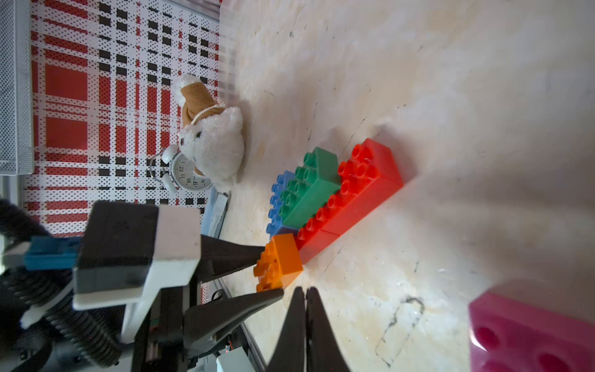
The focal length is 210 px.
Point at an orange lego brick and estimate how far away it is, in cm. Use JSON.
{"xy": [277, 269], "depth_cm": 17.9}
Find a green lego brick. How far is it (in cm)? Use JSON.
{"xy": [315, 183], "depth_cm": 14.5}
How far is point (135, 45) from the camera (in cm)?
58.5
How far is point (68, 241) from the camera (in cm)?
9.6
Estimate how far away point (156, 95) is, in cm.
61.8
